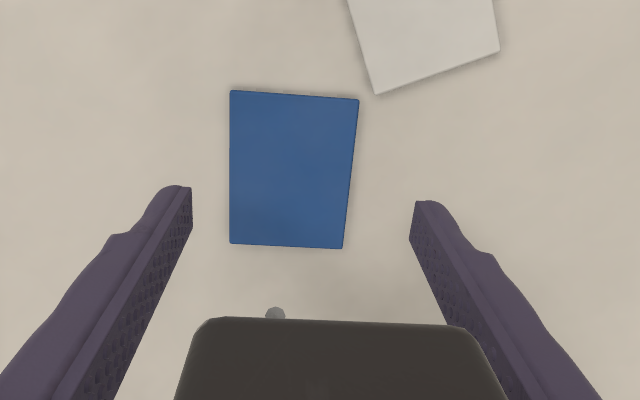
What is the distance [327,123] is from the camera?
0.213 metres

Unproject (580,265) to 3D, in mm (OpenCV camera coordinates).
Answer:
(147, 37, 255)

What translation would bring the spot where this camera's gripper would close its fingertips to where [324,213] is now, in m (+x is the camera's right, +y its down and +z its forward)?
(0.008, 0.002, 0.064)

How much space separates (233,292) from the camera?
0.253 metres

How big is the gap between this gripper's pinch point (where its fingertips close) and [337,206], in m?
0.064

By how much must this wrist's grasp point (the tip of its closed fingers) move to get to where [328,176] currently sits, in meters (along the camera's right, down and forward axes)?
(0.010, -0.017, 0.056)

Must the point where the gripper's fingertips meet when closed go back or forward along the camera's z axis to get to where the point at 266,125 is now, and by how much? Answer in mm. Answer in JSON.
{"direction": "forward", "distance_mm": 44}

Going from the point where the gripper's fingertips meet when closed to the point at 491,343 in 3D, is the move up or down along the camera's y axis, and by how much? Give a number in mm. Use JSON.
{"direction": "down", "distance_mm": 27}

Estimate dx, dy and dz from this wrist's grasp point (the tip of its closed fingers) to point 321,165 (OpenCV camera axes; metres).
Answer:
(0.007, -0.022, 0.053)

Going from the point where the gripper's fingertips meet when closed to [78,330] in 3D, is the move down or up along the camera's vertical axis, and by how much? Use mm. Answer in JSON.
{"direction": "down", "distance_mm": 21}

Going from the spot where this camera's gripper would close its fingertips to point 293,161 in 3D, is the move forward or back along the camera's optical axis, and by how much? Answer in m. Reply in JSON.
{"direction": "forward", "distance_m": 0.052}

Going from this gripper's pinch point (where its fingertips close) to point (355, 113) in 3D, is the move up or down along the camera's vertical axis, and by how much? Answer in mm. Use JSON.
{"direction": "up", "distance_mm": 46}

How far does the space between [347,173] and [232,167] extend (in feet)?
0.184

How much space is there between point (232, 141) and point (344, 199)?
62 millimetres

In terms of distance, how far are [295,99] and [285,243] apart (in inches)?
2.97

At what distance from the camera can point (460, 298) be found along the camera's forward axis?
4.72 inches

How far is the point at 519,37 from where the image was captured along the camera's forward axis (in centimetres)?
20.4

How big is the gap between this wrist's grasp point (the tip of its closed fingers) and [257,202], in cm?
6.5

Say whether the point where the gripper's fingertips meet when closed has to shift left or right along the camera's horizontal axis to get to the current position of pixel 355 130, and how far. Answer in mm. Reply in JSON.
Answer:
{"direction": "right", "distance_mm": 23}

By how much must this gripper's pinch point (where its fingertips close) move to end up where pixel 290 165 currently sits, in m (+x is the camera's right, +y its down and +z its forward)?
(-0.008, -0.022, 0.052)
